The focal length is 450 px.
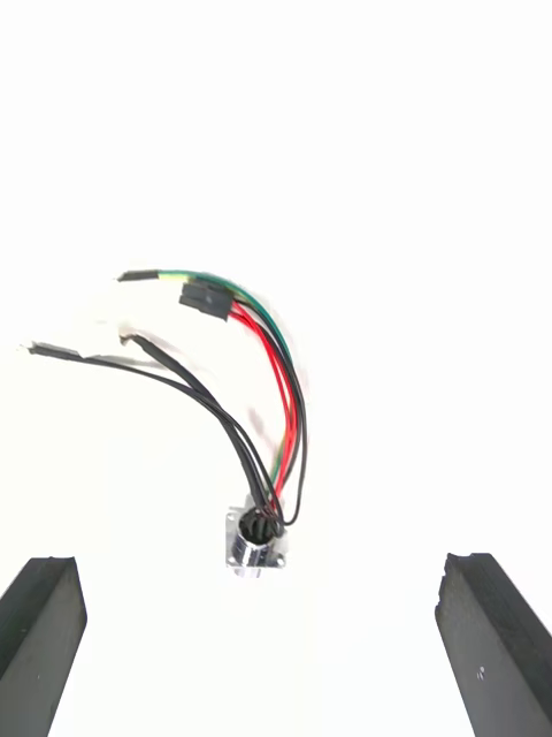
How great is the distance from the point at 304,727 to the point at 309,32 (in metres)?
0.396

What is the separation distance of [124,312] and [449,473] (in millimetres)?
193

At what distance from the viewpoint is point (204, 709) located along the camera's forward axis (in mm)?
288

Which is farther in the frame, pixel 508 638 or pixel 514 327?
pixel 514 327

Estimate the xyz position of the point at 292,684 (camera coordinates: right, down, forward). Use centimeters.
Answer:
(1.3, 20.3, 28.4)

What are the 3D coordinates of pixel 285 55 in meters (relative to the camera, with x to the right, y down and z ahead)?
(0.006, -0.137, 0.196)

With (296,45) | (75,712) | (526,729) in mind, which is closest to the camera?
(526,729)

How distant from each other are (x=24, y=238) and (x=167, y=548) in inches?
7.09

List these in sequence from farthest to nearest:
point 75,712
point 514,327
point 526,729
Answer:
1. point 75,712
2. point 514,327
3. point 526,729

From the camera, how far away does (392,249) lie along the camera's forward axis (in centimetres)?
21.8

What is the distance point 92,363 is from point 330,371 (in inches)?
4.74

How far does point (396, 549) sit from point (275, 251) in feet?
0.596

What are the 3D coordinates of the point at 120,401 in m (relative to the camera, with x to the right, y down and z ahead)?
(-0.079, 0.018, 0.234)

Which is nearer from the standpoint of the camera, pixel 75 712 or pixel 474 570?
pixel 474 570

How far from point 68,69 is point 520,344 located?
0.824ft

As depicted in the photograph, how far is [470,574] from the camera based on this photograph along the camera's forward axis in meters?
0.093

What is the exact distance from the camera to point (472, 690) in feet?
0.293

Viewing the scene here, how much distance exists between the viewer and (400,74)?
0.199 metres

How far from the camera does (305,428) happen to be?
0.233m

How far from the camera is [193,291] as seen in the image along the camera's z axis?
209 mm

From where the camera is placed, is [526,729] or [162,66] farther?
[162,66]

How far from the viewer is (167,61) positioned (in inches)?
7.72

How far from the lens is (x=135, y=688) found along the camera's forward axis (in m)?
0.282
